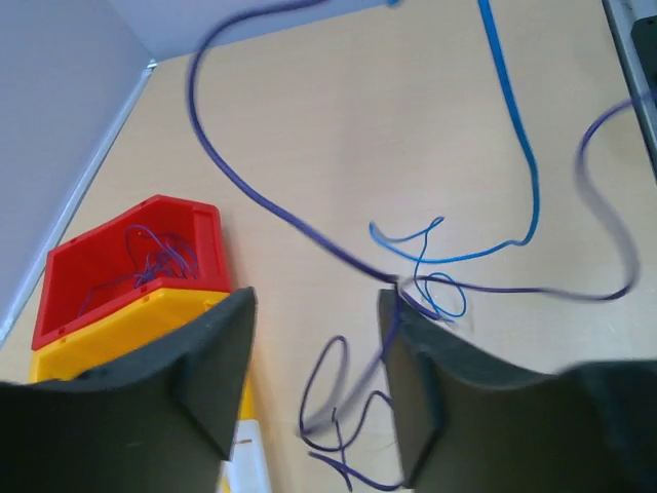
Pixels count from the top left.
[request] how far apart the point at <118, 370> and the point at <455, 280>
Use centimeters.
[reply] Estimated: 30.9 cm.
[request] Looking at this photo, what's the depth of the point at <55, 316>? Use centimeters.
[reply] Roughly 39.2 cm.
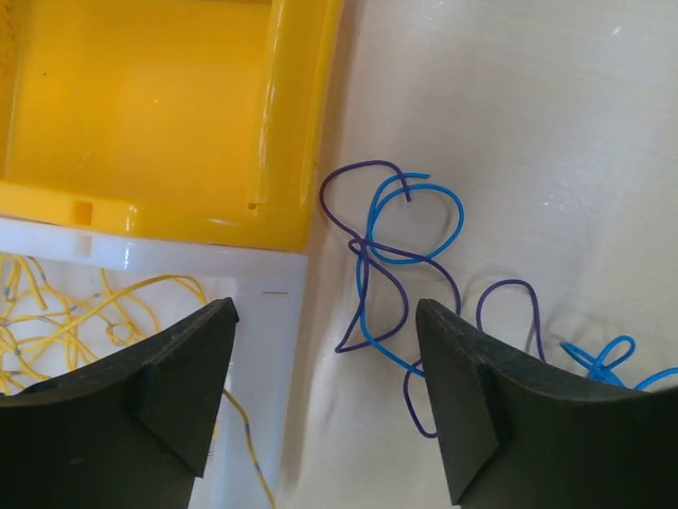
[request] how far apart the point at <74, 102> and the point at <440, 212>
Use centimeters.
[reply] Estimated: 18.8 cm.
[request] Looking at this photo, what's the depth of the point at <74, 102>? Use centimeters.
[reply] Roughly 20.6 cm.
